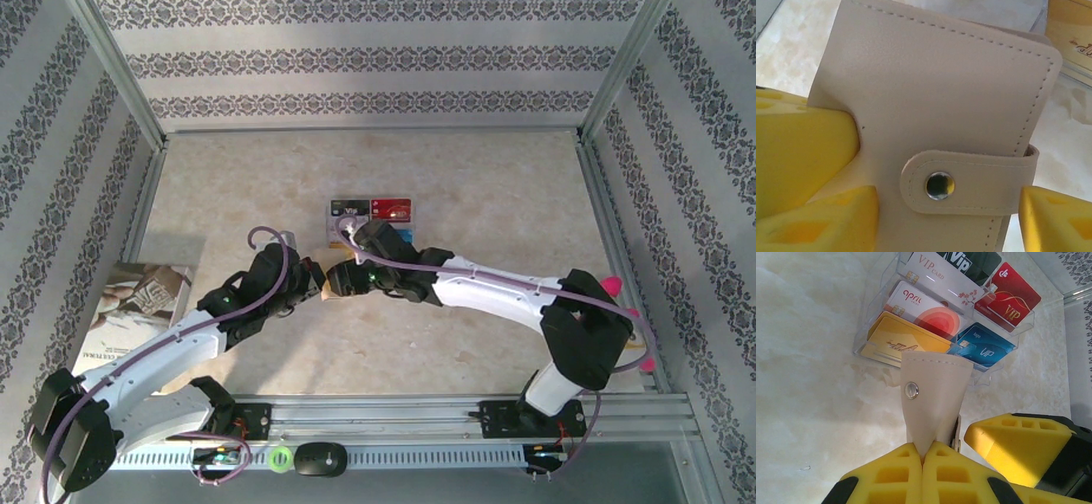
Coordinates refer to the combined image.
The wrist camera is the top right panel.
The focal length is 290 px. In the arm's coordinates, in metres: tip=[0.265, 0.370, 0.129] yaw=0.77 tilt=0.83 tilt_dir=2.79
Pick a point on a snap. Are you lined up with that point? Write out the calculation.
Snap: at (939, 185)
Where the gripper would land if lowered vertically: (949, 200)
Error right in the picture ≈ -0.001 m
Error up in the picture ≈ 0.005 m
Picture right, in the arm's axes = (cos(yaw), sin(yaw)) = (cos(0.77), sin(0.77)) = (0.718, 0.696)
Picture up, in the arm's axes = (-sin(yaw), cos(yaw)) = (-0.696, 0.718)
Move = error right × picture right + error up × picture up = -0.001 × (0.718, 0.696) + 0.005 × (-0.696, 0.718) = (-0.004, 0.003) m
Goal = tip + move = (0.265, 0.370) + (-0.004, 0.003) = (0.261, 0.373) m
Length of the move = √((-0.004)² + 0.003²) = 0.005 m
Lined up (within 0.02 m)? 0.005 < 0.02, so yes
